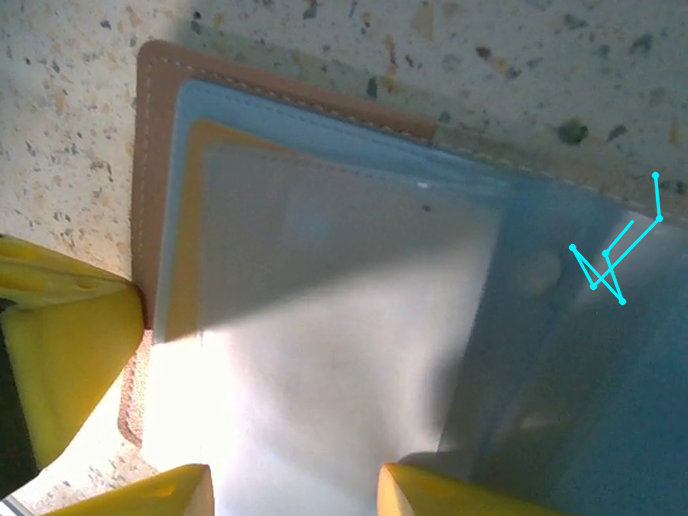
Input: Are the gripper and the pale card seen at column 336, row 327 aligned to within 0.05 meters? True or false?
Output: True
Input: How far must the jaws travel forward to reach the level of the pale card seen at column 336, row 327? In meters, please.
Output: Roughly 0.010 meters.
